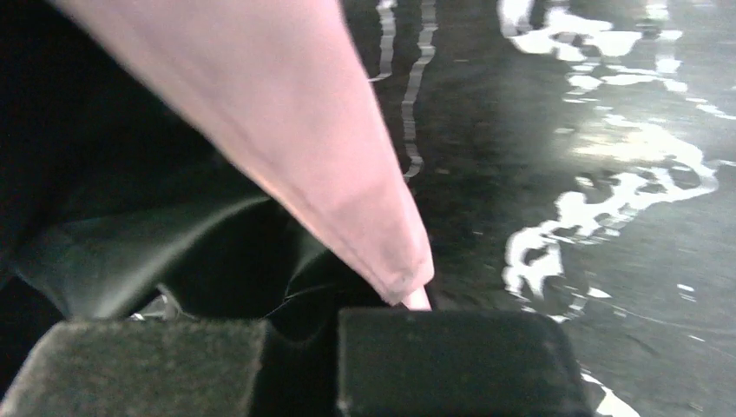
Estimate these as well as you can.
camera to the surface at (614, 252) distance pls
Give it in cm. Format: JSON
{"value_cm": 11.2}
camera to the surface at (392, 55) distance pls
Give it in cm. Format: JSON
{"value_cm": 11.1}
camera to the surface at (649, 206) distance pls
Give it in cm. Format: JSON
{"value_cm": 10.3}
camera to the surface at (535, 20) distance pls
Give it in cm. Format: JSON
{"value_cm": 9.4}
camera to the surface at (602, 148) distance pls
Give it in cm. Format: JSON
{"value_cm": 10.1}
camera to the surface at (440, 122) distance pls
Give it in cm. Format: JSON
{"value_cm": 11.5}
